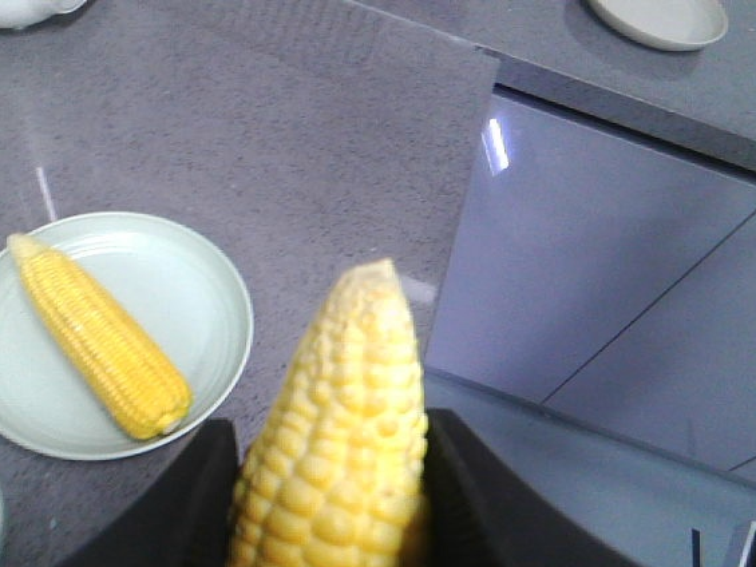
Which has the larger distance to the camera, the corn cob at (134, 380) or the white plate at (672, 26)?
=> white plate
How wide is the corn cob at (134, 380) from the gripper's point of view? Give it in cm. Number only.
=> 4.5
